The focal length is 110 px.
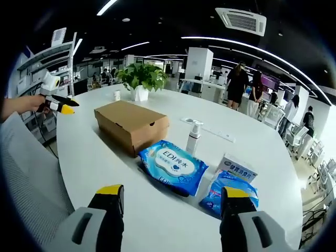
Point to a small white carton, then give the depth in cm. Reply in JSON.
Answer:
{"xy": [234, 168], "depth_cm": 25.3}

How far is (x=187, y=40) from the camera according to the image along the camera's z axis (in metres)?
3.626

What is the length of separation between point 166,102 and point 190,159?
0.619 m

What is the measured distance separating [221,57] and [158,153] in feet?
22.971

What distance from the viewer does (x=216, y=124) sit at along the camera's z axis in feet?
1.934

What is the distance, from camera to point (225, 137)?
1.567 feet

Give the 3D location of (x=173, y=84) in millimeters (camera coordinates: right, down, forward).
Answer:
(37, -2569, 5263)

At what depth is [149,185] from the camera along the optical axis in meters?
0.249

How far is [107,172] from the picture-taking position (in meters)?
0.258

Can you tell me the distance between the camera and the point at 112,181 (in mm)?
240

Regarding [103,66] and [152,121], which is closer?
[152,121]

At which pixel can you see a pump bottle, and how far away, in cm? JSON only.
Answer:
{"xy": [193, 138], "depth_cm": 30.4}

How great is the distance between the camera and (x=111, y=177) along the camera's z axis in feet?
0.814

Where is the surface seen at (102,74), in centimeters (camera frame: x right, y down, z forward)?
(-369.1, -322.3, 443.7)

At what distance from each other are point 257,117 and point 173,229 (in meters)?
3.030

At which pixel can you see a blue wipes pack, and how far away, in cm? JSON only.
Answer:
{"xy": [173, 166], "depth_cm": 26.2}

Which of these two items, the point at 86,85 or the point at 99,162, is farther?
the point at 86,85

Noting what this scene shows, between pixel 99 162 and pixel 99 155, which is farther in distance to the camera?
pixel 99 155

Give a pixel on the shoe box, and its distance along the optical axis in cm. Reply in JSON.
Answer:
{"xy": [131, 125], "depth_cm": 30.2}

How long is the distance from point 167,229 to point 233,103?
2.903 m

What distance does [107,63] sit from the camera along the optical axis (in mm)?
4628
